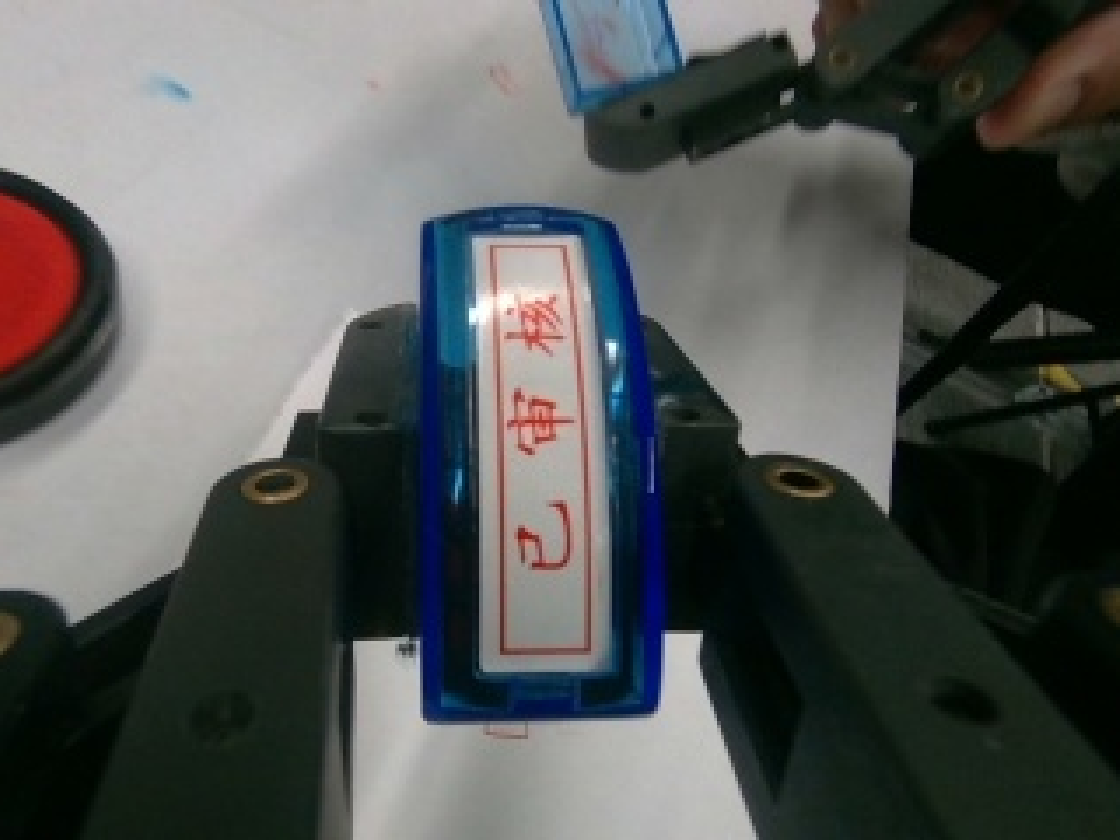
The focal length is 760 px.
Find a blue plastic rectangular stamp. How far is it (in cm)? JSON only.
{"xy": [544, 568], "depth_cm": 8.0}
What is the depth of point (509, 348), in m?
0.085
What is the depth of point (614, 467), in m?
0.081
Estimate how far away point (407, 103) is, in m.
0.235
